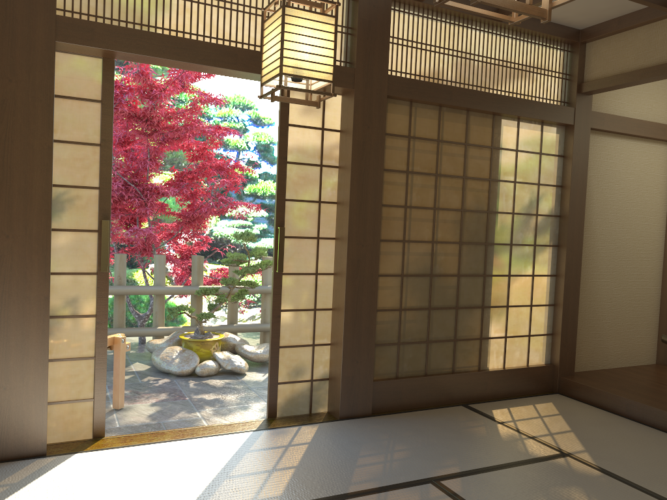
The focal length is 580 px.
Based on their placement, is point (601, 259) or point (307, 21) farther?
point (601, 259)

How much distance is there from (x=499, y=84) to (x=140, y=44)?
268cm

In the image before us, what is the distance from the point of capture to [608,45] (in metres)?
4.55

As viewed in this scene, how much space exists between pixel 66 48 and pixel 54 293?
1.37 m

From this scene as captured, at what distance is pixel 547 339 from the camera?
488cm

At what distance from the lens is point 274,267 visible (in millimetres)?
3863

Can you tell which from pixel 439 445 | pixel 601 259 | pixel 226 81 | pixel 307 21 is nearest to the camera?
pixel 307 21

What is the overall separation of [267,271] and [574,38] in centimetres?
384

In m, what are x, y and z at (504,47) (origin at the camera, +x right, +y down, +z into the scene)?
(1.32, -1.57, 4.47)

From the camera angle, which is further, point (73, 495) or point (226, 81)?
point (226, 81)

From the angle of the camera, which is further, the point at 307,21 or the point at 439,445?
the point at 439,445

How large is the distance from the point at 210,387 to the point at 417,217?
89.8 inches

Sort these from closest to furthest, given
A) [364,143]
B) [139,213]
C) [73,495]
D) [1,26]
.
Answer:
[73,495] < [1,26] < [364,143] < [139,213]

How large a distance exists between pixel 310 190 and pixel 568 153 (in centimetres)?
229

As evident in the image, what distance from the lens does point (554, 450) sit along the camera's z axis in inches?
139

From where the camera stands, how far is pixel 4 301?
3013 millimetres

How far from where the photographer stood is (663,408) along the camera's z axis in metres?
4.07

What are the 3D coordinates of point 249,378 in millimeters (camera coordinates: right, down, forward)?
(-757, 1164, 5225)

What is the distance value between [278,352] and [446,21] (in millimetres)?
2670

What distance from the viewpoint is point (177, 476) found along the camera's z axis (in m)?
2.96

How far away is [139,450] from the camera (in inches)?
128

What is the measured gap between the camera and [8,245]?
3005 mm

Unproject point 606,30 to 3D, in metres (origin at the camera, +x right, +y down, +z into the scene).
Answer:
(2.12, -1.71, 4.48)
